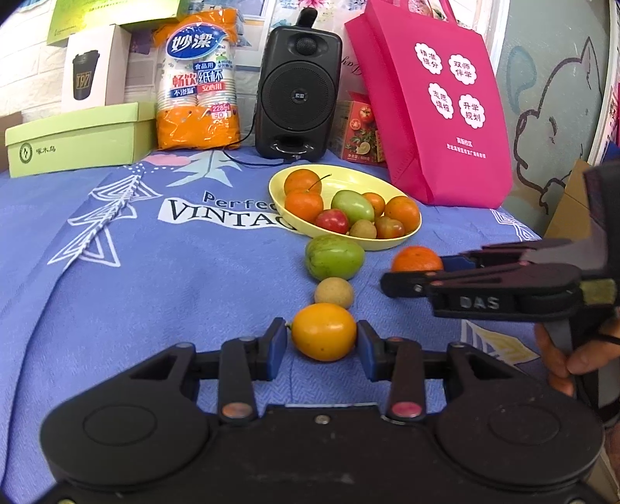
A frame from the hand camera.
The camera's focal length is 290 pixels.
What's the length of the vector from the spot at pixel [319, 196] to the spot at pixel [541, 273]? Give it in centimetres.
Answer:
about 21.6 cm
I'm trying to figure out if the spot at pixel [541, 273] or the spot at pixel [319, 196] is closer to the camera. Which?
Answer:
the spot at pixel [541, 273]
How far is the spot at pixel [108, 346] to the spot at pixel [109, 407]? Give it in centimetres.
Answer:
about 10.3 cm
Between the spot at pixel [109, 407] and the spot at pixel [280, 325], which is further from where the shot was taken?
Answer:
the spot at pixel [280, 325]
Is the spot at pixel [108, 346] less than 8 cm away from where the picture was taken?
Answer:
no
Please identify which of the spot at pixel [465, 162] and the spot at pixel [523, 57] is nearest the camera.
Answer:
the spot at pixel [465, 162]
